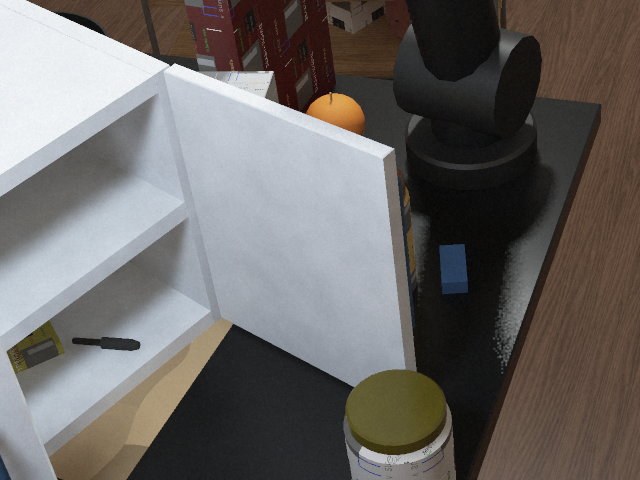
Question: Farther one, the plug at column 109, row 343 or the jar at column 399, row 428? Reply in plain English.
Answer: Checking the plug at column 109, row 343 against the jar at column 399, row 428, the farther from the camera turns out to be the plug.

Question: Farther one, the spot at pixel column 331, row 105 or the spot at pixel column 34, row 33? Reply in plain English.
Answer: Checking the spot at pixel column 331, row 105 against the spot at pixel column 34, row 33, the farther from the camera turns out to be the spot at pixel column 331, row 105.

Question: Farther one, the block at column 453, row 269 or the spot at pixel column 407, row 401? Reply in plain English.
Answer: Checking the block at column 453, row 269 against the spot at pixel column 407, row 401, the farther from the camera turns out to be the block at column 453, row 269.

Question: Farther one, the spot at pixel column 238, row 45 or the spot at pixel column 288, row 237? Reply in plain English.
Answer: Checking the spot at pixel column 238, row 45 against the spot at pixel column 288, row 237, the farther from the camera turns out to be the spot at pixel column 238, row 45.

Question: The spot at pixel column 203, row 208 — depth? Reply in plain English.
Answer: In camera coordinates, the spot at pixel column 203, row 208 has a depth of 113.3 centimetres.

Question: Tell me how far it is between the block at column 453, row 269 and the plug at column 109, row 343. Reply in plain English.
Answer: The straight-line distance between the block at column 453, row 269 and the plug at column 109, row 343 is 33.4 centimetres.

